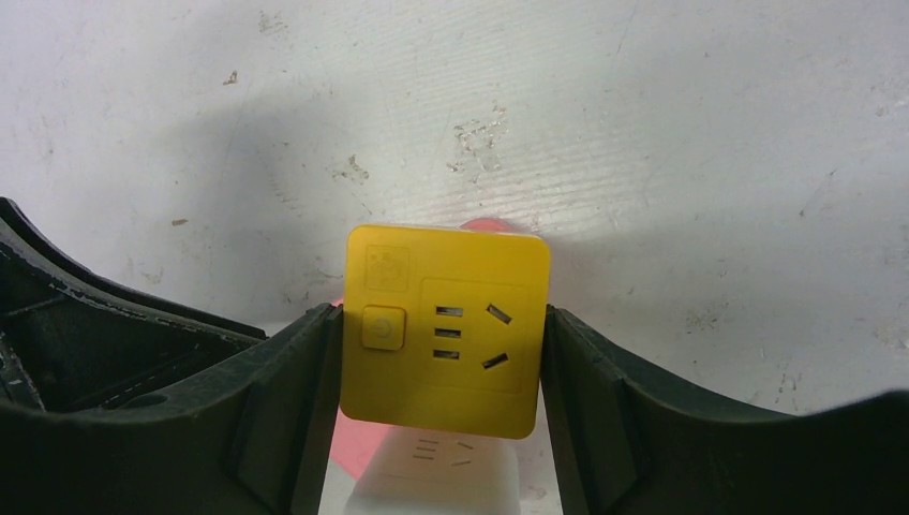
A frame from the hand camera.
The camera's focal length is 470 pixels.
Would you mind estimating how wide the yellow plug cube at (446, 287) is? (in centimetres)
Around 5.6 centimetres.
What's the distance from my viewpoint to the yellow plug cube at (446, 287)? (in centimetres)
Around 13.2 centimetres.
